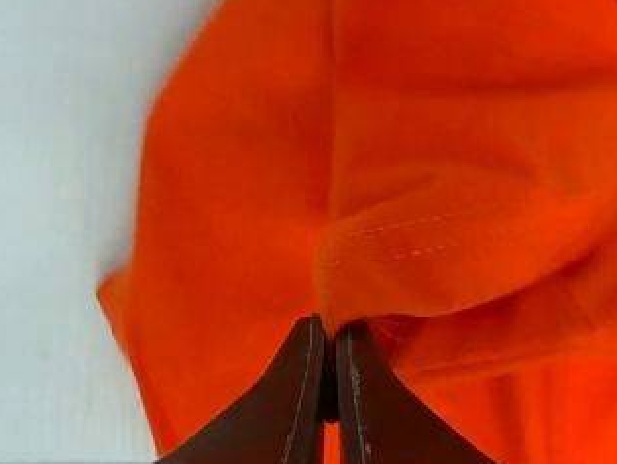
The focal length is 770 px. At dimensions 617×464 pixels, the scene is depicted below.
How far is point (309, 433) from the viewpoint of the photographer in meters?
0.090

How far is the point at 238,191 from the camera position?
25.9cm

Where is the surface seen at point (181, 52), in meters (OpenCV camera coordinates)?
(-0.044, -0.062, 0.269)

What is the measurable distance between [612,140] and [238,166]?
119mm

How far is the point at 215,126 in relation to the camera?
26.1 centimetres

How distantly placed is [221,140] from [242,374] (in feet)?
0.261

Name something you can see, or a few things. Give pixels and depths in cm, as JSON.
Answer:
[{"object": "orange t-shirt", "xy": [494, 93], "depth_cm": 23.1}]

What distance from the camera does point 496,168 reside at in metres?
0.221

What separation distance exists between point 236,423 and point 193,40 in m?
0.198

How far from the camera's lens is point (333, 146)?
0.819 feet

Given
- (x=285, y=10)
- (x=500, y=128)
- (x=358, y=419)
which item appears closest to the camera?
(x=358, y=419)

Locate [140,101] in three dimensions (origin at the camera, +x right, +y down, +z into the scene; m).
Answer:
(-0.059, -0.046, 0.273)

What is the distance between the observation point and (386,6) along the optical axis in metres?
0.235

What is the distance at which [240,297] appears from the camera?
26.2cm

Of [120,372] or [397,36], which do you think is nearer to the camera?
[397,36]

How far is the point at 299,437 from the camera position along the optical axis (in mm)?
88
